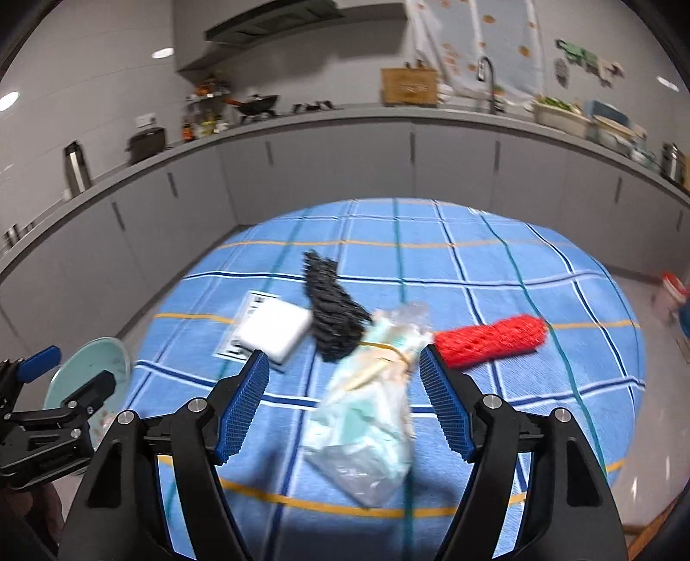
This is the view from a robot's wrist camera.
Q: How far away from the viewer does the surface at (126, 335) sit? (in inches) Just the number.
A: 41.9
Q: distance from camera to the surface at (542, 373)? (in inches) Just the number.
A: 6.7
Q: When you look at this picture and think about how far things are from the camera, which would you say is nearer, the surface at (208, 284) or the surface at (266, 153)?
A: surface at (208, 284)
Q: Report the depth value at the surface at (515, 280). (in inches) Just the number.
A: 10.8
